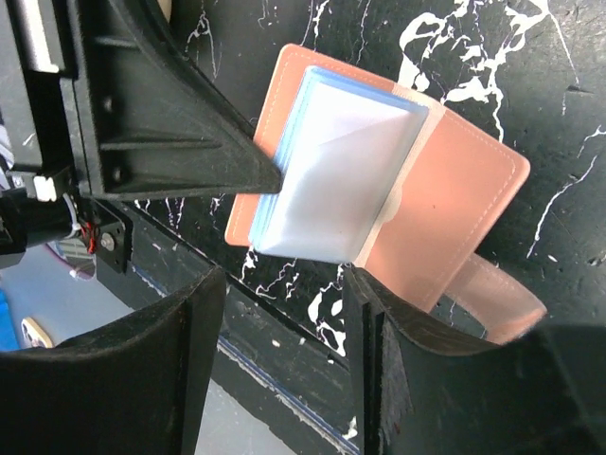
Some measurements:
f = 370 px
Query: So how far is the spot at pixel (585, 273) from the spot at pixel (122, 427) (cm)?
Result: I get 19.8 cm.
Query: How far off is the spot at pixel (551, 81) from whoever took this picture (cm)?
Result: That's 15.9 cm.
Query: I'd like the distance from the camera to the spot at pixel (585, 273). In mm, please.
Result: 173 mm, roughly.
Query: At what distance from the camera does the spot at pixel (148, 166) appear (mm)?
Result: Maybe 167 mm.
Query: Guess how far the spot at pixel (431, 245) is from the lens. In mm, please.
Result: 173 mm, roughly.
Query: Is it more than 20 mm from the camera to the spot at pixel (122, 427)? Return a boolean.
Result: True
